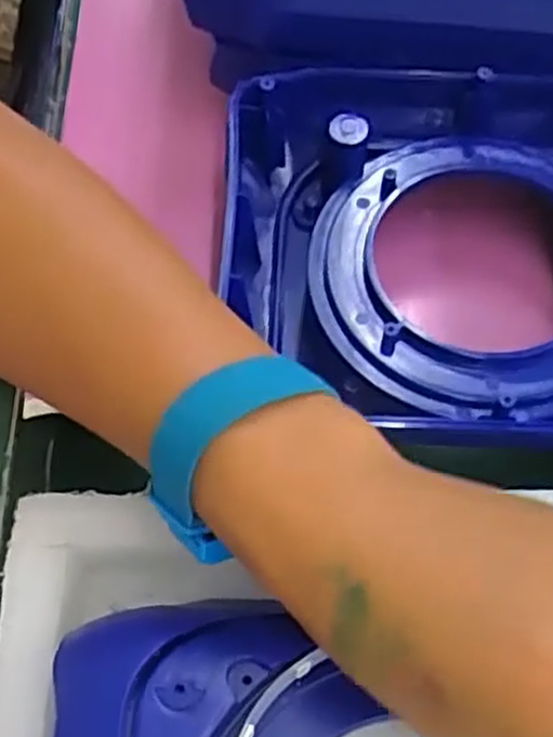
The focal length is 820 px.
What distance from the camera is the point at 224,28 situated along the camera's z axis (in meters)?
0.394

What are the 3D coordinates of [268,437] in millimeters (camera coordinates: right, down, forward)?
(-2, 21, 234)

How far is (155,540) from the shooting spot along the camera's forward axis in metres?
0.284

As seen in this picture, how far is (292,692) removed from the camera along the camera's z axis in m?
0.252

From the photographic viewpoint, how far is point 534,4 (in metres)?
0.378

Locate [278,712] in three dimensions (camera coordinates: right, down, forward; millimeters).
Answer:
(1, 112, 251)

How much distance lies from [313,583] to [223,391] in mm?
63

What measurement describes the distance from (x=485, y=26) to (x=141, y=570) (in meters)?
0.275

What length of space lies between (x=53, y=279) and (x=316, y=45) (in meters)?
0.187

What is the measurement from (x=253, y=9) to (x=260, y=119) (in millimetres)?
44

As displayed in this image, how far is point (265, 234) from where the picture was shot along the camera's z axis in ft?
1.346

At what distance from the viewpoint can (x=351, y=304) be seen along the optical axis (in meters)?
0.349

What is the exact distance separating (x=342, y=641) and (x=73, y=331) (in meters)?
0.133

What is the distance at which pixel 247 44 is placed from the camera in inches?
15.59

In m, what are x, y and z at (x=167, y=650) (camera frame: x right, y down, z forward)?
(-0.034, 0.087, 0.240)

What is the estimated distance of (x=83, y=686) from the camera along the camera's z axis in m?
0.248

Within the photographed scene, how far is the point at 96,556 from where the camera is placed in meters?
0.293

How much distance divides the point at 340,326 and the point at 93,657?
16.9cm
